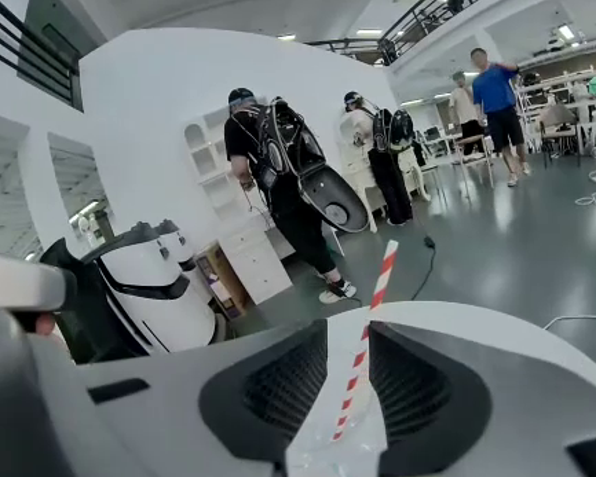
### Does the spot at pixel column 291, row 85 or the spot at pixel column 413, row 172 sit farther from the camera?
the spot at pixel column 413, row 172

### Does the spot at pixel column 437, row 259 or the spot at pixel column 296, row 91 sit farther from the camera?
the spot at pixel column 296, row 91

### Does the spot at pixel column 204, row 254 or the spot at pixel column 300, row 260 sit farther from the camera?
the spot at pixel column 300, row 260

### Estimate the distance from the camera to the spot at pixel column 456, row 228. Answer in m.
approximately 1.54 metres

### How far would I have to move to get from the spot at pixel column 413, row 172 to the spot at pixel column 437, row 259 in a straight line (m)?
approximately 1.86 metres

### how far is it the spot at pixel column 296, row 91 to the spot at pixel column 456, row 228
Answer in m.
approximately 2.42 metres

